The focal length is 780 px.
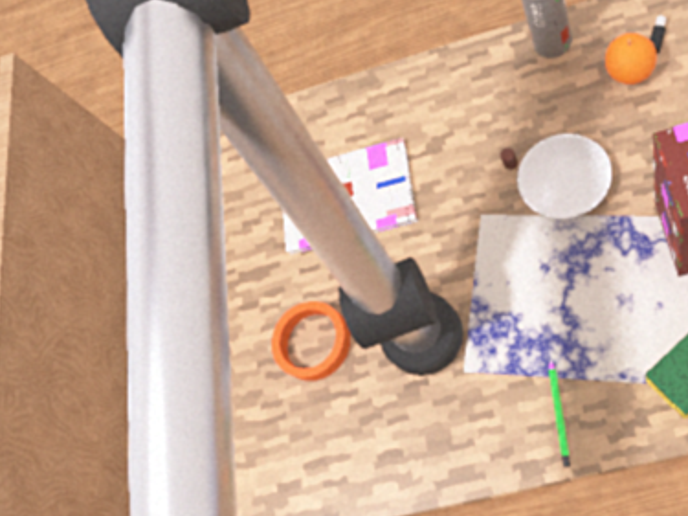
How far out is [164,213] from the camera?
1.585ft

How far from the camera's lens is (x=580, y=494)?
156.7 cm

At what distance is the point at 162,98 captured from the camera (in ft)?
1.648

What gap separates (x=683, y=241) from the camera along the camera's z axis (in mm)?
761

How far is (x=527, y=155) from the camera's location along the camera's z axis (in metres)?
0.961

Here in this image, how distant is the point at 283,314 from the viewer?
3.321 feet
